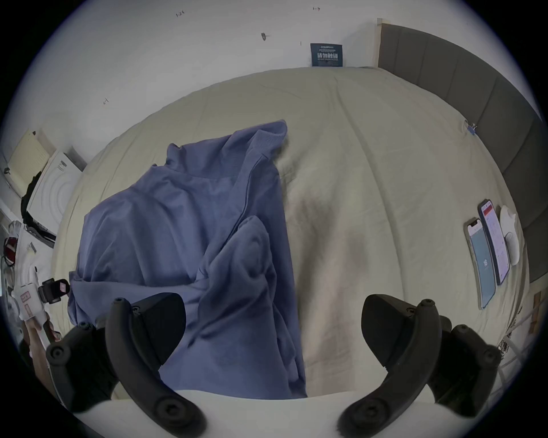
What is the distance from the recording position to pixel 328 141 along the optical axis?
0.723 ft

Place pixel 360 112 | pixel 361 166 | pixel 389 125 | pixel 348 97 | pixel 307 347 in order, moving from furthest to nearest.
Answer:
pixel 348 97, pixel 360 112, pixel 389 125, pixel 361 166, pixel 307 347

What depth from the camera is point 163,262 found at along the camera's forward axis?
168 millimetres

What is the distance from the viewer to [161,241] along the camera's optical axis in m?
0.179

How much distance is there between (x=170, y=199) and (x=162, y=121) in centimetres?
45.4

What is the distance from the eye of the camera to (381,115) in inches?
9.51

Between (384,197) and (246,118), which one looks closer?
(384,197)

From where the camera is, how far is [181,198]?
7.32 inches

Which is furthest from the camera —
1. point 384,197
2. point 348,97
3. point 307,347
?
point 348,97

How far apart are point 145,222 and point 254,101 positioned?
1.143 feet

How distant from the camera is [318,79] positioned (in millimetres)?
364

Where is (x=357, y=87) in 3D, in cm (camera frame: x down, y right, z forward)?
(-37.0, 23.4, 31.4)

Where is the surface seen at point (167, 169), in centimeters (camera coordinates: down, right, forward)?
(-6.8, -14.8, 18.5)

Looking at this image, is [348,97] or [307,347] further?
[348,97]

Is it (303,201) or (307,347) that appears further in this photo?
(303,201)

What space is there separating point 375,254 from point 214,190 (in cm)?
19.8

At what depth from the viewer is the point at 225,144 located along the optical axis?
206mm

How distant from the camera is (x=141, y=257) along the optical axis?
16.8 cm

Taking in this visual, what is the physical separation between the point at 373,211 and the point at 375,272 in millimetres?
70

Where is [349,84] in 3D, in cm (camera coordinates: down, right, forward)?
(-38.8, 21.8, 32.7)

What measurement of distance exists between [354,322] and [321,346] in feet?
0.126

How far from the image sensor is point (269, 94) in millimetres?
335

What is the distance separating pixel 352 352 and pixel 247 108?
1.485 ft
